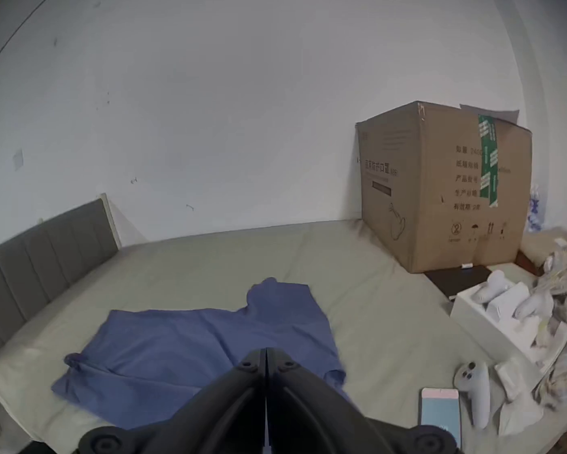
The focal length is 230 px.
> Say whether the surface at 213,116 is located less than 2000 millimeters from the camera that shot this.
yes
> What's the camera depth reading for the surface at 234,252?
roughly 920 millimeters
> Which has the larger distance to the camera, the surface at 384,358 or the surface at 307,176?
the surface at 307,176
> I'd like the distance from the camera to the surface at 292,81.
roughly 1010 millimeters
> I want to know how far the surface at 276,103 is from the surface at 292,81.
roughly 140 millimeters
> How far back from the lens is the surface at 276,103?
roughly 1048 millimeters
